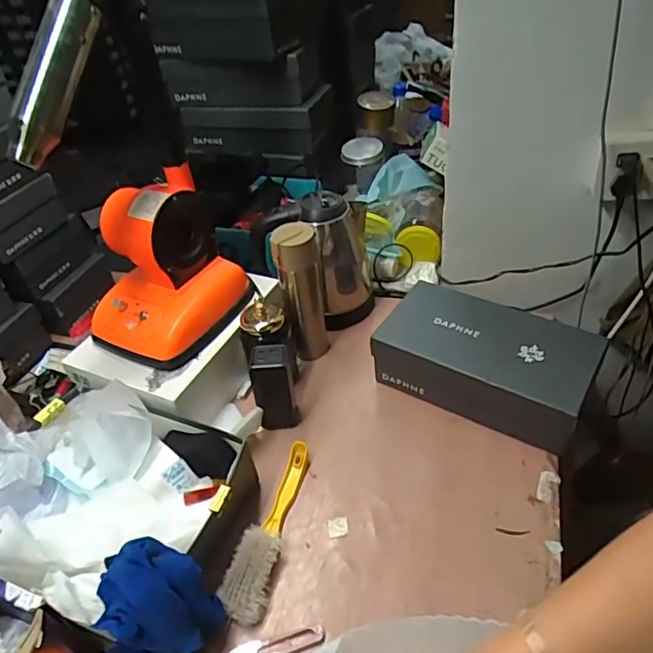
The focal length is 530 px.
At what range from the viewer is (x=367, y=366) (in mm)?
868

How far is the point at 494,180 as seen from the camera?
1.010 metres

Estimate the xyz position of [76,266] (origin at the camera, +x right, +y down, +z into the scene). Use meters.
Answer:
(-0.483, -0.116, 1.016)

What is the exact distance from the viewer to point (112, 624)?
1.691 feet

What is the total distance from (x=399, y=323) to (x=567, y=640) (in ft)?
1.611

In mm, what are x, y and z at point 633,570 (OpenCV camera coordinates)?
(198, 157, 339)

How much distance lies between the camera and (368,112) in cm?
112.0

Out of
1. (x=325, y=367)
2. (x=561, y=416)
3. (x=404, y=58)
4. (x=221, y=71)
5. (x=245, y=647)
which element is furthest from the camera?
(x=404, y=58)

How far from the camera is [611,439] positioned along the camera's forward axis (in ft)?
3.174

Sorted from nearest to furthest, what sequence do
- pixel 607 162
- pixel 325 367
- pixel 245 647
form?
pixel 245 647, pixel 607 162, pixel 325 367

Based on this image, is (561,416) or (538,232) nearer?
(561,416)

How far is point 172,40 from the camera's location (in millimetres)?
1009

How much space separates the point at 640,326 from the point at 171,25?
3.263 ft

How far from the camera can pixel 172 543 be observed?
60.8cm

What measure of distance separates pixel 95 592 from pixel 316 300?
511 millimetres

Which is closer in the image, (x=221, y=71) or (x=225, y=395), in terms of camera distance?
(x=225, y=395)

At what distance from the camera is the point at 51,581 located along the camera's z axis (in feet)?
1.826

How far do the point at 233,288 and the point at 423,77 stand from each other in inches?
42.28

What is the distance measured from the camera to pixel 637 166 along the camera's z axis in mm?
716

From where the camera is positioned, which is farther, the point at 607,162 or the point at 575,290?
the point at 575,290

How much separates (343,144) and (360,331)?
470 millimetres

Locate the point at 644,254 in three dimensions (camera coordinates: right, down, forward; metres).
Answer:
(0.469, -0.106, 0.775)
